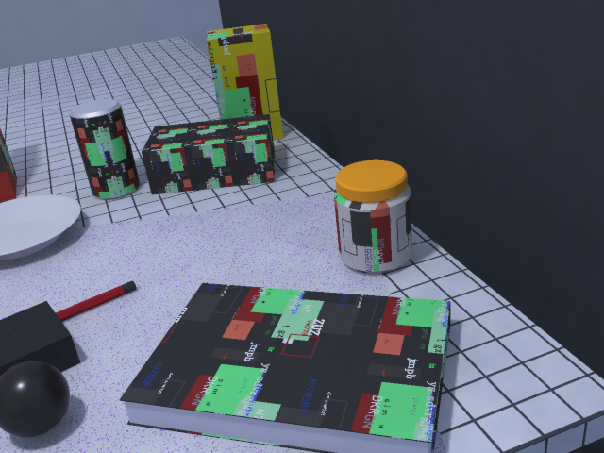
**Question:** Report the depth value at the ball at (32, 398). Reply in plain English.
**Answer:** Along the camera's viewing axis, the ball at (32, 398) is 47.5 cm out.

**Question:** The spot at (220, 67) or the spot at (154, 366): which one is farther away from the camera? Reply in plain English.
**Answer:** Ranking the spot at (220, 67) and the spot at (154, 366) by depth, the farther comes out as the spot at (220, 67).

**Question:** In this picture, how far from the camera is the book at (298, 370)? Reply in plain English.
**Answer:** The scene depth at the book at (298, 370) is 50.0 cm.

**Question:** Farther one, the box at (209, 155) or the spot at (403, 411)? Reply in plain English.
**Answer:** Between the spot at (403, 411) and the box at (209, 155), the one that lies farther from the camera is the box at (209, 155).

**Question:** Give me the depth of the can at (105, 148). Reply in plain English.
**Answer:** From the lens, the can at (105, 148) is about 84.2 cm away.

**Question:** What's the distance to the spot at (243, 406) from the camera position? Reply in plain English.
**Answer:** The picture puts the spot at (243, 406) at a depth of 47.3 cm.

